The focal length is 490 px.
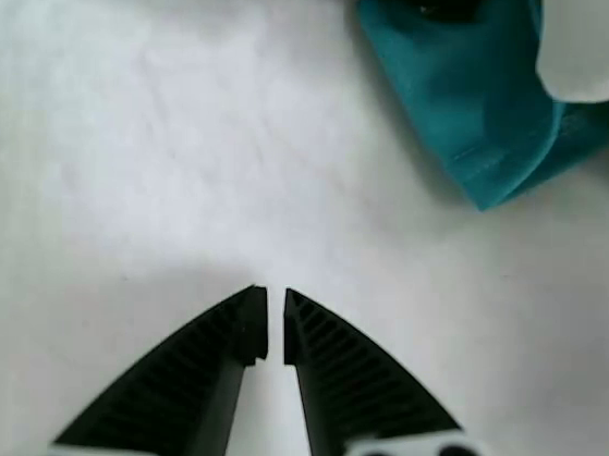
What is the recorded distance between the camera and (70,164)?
0.483 ft

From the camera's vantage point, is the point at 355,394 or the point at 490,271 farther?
the point at 490,271

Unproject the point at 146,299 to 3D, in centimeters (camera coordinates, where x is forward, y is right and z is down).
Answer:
(14.1, -4.6, 2.1)

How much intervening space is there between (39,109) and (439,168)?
0.403ft

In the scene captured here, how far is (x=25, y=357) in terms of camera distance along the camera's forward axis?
13.8 centimetres

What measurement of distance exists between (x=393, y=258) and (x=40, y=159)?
0.360 ft

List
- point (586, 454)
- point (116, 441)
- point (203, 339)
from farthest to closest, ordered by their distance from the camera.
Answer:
point (586, 454)
point (203, 339)
point (116, 441)

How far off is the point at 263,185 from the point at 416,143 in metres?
0.048

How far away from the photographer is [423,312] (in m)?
0.140

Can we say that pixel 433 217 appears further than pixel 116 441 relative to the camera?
Yes

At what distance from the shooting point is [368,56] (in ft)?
0.501

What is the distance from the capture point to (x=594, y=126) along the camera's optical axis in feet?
0.472

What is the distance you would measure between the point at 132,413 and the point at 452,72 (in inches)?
4.80

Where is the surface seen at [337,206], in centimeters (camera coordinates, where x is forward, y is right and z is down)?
(14.5, 1.0, -0.6)

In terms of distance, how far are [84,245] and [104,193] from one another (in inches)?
0.65

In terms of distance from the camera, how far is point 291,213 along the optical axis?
145mm

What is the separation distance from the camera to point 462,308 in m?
0.140

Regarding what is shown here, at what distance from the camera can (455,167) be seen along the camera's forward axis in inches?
5.52

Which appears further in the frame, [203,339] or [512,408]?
[512,408]

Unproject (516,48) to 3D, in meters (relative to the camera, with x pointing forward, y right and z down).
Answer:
(0.139, 0.059, -0.050)

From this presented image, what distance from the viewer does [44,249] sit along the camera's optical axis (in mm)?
143

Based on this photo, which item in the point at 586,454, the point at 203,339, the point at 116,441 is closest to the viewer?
the point at 116,441
